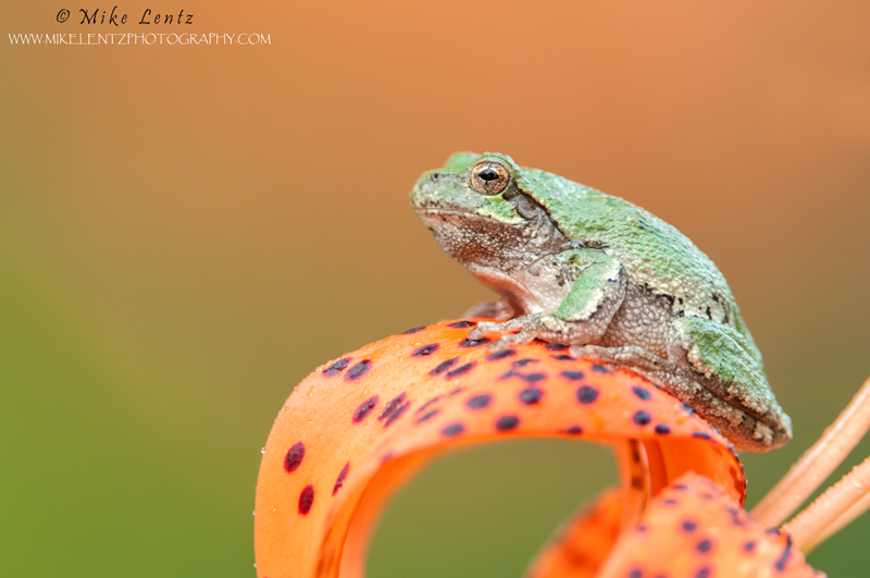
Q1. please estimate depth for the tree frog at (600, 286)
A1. 8.7 cm

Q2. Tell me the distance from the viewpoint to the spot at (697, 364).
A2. 8.4 cm

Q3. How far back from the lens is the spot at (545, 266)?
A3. 9.6 cm

